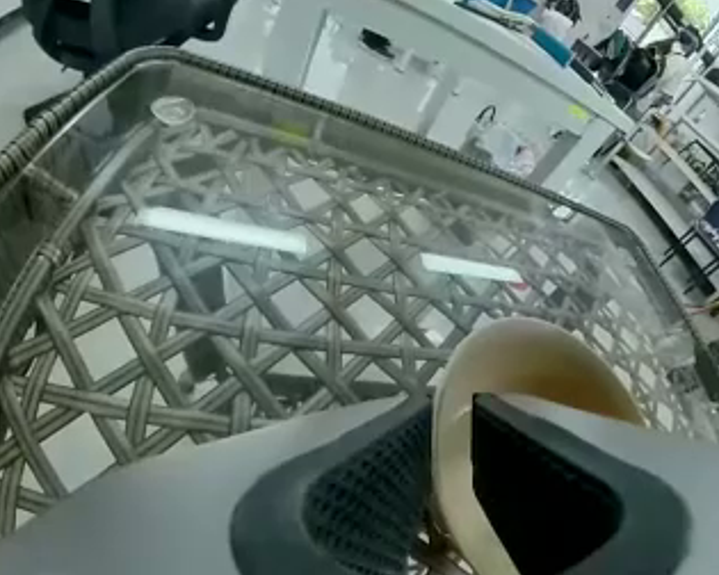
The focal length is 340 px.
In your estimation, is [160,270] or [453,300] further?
[453,300]

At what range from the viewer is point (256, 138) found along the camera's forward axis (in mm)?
243

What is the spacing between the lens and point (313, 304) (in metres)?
0.191

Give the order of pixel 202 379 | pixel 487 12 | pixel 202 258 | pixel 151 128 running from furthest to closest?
pixel 487 12
pixel 151 128
pixel 202 258
pixel 202 379

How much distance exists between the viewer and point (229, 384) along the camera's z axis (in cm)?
15.6

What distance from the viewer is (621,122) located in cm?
42.5

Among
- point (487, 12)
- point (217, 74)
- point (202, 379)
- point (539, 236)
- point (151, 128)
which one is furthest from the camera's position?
point (487, 12)

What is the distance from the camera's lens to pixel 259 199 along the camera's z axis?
8.51 inches

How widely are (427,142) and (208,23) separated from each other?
3.149 feet

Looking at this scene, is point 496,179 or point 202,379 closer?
point 202,379

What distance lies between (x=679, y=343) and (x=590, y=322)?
0.160 m

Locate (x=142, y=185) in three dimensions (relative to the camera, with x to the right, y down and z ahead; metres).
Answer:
(-0.129, -0.054, 0.190)

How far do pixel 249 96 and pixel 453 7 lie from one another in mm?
267

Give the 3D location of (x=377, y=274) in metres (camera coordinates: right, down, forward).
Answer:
(0.011, -0.008, 0.217)

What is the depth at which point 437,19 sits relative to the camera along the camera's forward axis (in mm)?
329

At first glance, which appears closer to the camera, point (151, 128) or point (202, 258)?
point (202, 258)

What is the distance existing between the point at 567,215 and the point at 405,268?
0.251 metres

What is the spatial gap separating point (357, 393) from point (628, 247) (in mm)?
414

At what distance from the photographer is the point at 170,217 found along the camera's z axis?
0.187 metres

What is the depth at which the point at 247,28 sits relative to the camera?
1895 mm

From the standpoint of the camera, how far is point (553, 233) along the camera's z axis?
0.315 meters

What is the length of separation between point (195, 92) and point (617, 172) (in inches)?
161.27

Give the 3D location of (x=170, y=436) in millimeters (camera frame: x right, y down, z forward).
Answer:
(-78, 61, 137)
